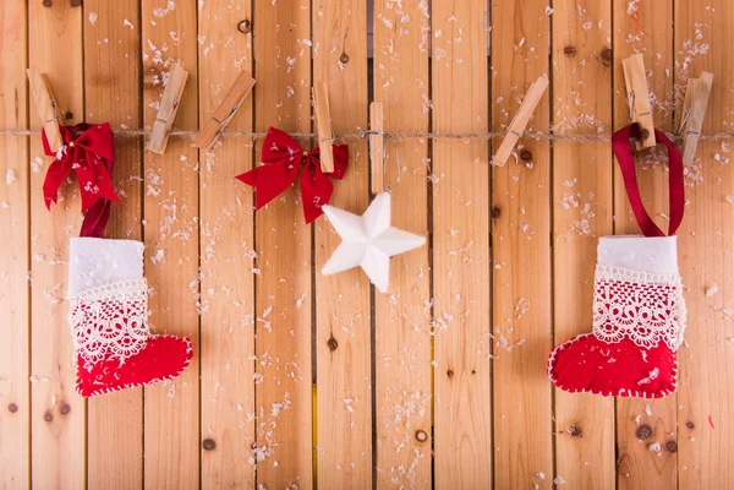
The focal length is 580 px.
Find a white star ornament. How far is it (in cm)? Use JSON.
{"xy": [368, 241], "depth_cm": 45.2}
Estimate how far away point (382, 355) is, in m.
0.489
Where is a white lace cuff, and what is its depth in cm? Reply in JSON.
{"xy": [639, 306], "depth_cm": 45.2}
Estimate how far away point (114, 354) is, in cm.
46.0
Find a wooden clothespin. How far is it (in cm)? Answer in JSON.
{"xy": [639, 98], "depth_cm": 45.6}
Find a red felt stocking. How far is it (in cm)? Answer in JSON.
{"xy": [631, 301], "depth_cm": 45.3}
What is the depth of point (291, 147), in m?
0.465
